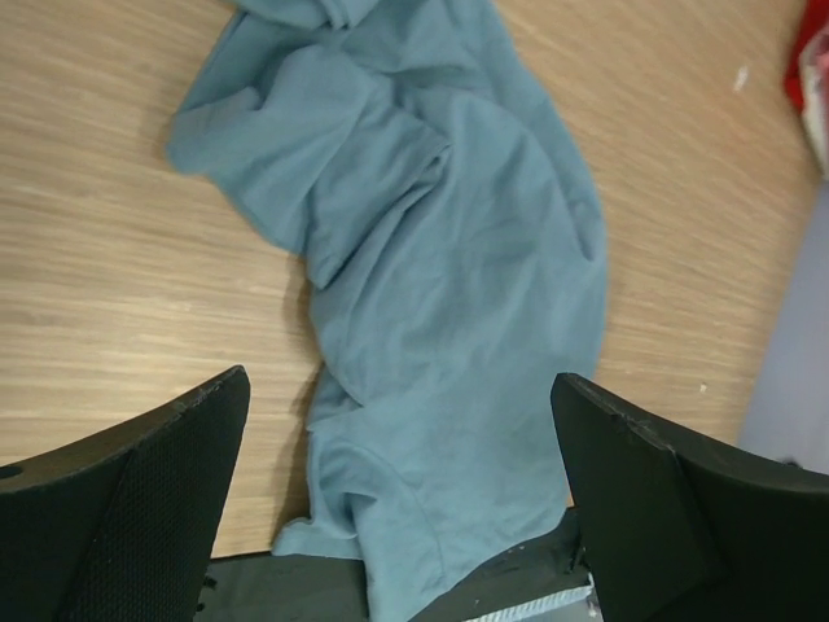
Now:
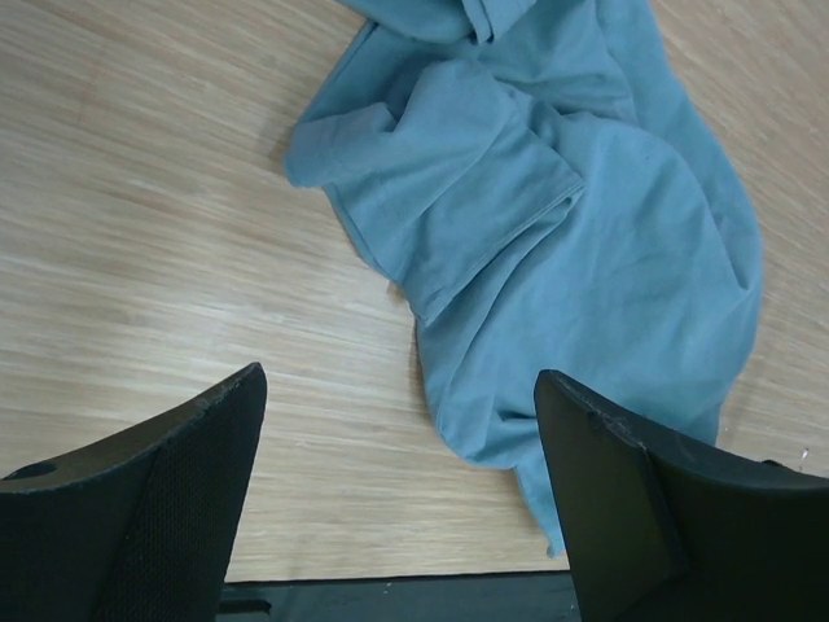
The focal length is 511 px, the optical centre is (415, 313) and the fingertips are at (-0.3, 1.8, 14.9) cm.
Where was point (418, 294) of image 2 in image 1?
[312, 260]
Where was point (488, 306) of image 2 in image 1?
[373, 264]
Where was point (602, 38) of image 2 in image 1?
[455, 33]
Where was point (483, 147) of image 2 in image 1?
[351, 119]
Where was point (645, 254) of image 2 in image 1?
[503, 218]
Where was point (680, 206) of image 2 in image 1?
[534, 177]
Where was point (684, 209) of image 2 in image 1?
[537, 181]
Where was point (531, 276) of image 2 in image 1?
[413, 233]
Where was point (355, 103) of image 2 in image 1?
[228, 91]
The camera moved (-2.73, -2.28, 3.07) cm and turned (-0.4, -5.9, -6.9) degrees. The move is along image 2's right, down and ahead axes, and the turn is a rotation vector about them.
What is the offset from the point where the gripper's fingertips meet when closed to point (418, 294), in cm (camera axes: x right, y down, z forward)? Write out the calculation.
Same point in image 1: (312, 260)
Lens distortion: small
Corrected for the turn = (312, 260) rotated by (0.4, 5.9, 6.9) degrees = (373, 249)
Disparity in x = 373 − 418 = -45 px
Pixels from centre = 373 − 415 = -42 px
Depth = (focal length × move right − pixels from centre × move ahead) ÷ disparity = (511 × (-2.73) − (-42) × 3.07) ÷ (-45) = (-1395.03 − (-128.94)) ÷ (-45) = -1266.09 ÷ (-45) = 28.1 cm
Right of the camera = (x − centre x) × depth ÷ focal length = (418 − 415) × 28.1 ÷ 511 = 0.2 cm
Down from the camera = (y − centre y) × depth ÷ focal length = (294 − 313) × 28.1 ÷ 511 = -1.0 cm
From the fingertips = (right, down, depth) − fingertips = (0.2, -1.0, 28.1) − (-0.3, 1.8, 14.9) = (0.5, -2.8, 13.2) cm
Between the fingers? no
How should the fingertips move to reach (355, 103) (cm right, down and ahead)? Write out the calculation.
Same point in image 1: (228, 91)
Lens distortion: small
Corrected for the turn = (228, 91) rotated by (0.4, 5.9, 6.9) degrees = (312, 76)
Disparity in x = 312 − 355 = -43 px
Pixels from centre = 312 − 415 = -103 px
Depth = (focal length × move right − pixels from centre × move ahead) ÷ disparity = (511 × (-2.73) − (-103) × 3.07) ÷ (-43) = (-1395.03 − (-316.21)) ÷ (-43) = -1078.82 ÷ (-43) = 25.1 cm
Right of the camera = (x − centre x) × depth ÷ focal length = (355 − 415) × 25.1 ÷ 511 = -2.9 cm
Down from the camera = (y − centre y) × depth ÷ focal length = (103 − 313) × 25.1 ÷ 511 = -10.3 cm
From the fingertips = (right, down, depth) − fingertips = (-2.9, -10.3, 25.1) − (-0.3, 1.8, 14.9) = (-2.6, -12.1, 10.2) cm
Between the fingers? no
